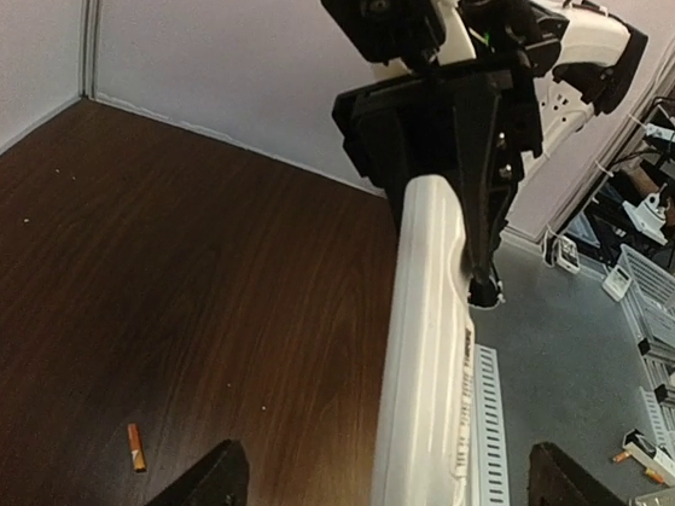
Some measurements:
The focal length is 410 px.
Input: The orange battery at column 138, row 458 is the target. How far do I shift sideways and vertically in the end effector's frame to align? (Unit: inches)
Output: left: 8.5 in and down: 7.5 in
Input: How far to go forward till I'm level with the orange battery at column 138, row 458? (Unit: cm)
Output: 11.9 cm
